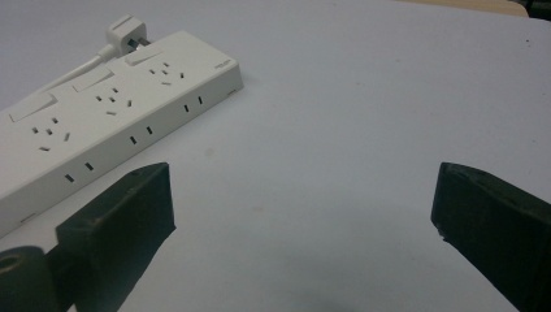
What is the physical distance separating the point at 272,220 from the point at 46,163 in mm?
140

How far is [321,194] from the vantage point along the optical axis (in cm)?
17.1

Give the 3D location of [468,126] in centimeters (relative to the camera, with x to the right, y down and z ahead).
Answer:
(13.7, -2.0, 19.9)

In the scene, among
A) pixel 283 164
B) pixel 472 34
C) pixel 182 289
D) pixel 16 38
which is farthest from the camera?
pixel 16 38

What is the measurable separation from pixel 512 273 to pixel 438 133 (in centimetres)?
14.9

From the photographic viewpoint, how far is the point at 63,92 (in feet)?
0.697

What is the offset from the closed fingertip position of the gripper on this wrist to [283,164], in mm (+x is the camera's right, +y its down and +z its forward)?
(-3, -1, 75)

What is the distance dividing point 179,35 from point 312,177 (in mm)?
185

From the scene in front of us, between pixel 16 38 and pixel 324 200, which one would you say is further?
pixel 16 38

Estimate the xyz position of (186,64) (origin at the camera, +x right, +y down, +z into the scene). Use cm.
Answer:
(-7.1, -7.3, 22.7)

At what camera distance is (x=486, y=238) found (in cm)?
7.3

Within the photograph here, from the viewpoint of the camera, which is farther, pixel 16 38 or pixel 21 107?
pixel 16 38

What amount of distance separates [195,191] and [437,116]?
18.0 cm

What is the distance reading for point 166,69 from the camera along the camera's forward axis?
224 millimetres

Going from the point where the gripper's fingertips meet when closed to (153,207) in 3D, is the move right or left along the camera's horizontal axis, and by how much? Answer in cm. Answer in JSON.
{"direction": "left", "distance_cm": 4.3}

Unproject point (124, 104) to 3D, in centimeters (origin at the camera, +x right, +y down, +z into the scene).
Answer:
(-10.6, -3.6, 19.8)

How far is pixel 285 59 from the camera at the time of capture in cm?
26.7

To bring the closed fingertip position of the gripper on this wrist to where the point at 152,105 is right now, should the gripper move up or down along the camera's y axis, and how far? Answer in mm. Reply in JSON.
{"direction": "up", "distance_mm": 41}

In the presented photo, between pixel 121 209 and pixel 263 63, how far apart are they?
22.3 centimetres

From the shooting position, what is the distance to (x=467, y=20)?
0.294 meters

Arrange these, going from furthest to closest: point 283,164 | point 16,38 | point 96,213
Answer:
point 16,38 → point 283,164 → point 96,213

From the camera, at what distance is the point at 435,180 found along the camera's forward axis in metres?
0.173

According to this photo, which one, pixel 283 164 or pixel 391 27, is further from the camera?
pixel 391 27

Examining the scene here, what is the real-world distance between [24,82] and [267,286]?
303mm

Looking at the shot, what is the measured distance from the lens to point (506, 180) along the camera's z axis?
170 millimetres

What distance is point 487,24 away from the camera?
28.7 centimetres

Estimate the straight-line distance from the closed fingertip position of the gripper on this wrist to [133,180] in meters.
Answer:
0.059
